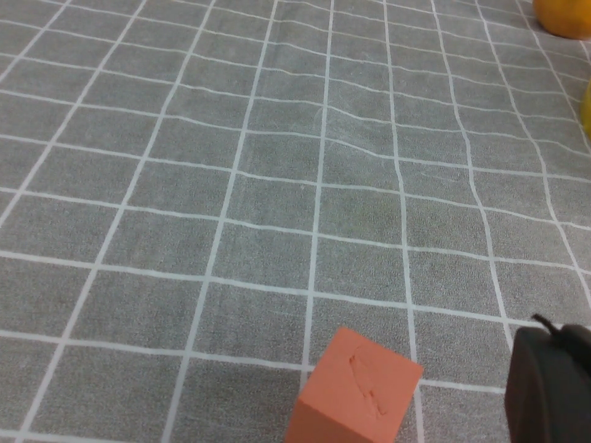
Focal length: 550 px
So how far away from us is the orange cube located at (358, 394) in this picture in inches? Leave out the unit.
7.2
So how far away from us is the surface at (67, 338) in this picture in inches? Leave out the unit.
8.7
So how far away from us is the surface at (531, 287) in this picture in inches? Leave out the unit.
11.0
So how far away from us is the surface at (482, 173) in this picture in inches? Leave out the unit.
13.7
So how far away from us is the surface at (348, 88) in this picture in inches? Leave out the unit.
15.6
So how far away from us is the surface at (378, 176) in this picture in inches? Leave out the unit.
12.8
which is deeper the surface at (0, 221) or the surface at (28, 75)
surface at (28, 75)
